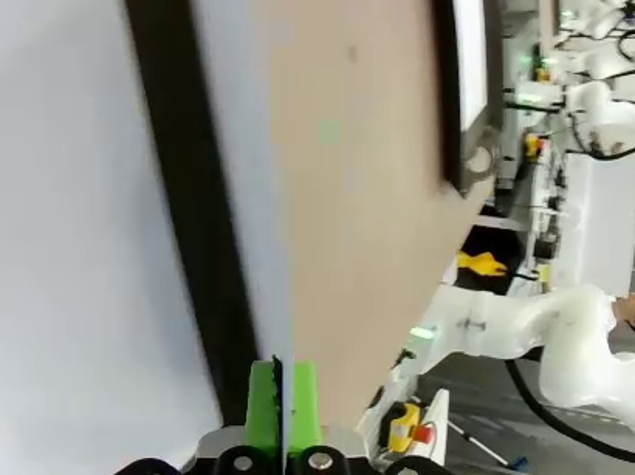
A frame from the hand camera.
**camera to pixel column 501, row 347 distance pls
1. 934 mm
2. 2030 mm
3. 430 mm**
1

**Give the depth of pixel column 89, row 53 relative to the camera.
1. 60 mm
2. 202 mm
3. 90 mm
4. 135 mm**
2

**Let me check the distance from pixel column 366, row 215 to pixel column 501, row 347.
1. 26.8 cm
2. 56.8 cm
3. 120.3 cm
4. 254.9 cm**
2

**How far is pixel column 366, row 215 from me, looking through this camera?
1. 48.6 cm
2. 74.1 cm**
1

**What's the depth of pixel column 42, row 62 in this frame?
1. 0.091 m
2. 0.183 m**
2

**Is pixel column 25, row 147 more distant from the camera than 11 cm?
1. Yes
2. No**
1

